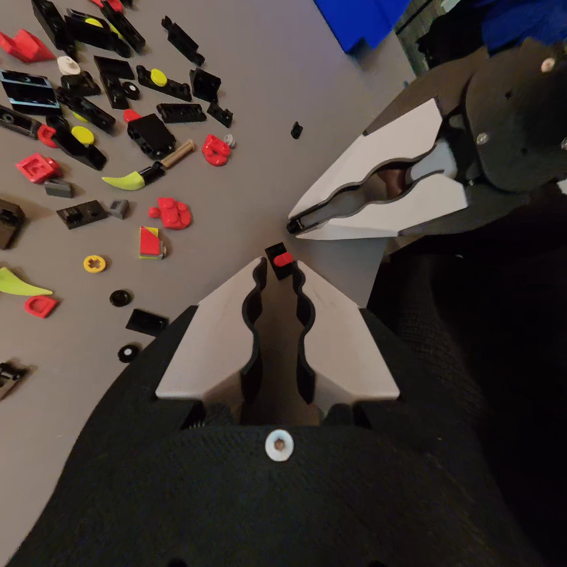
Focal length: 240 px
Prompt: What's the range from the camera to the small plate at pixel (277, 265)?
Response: 6.7 inches

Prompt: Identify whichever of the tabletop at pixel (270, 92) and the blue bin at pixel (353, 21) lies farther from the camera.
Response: The blue bin

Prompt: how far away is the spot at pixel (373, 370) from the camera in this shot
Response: 2.8 inches

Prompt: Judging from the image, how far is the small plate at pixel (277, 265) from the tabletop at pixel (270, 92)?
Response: 5.9 inches

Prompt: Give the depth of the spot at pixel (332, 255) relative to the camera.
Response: 8.4 inches

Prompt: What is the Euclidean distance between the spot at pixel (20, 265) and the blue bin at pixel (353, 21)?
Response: 14.8 inches

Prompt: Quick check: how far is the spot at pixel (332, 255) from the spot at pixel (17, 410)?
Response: 7.9 inches

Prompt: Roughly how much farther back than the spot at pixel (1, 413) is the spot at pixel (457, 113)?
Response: 2.0 inches

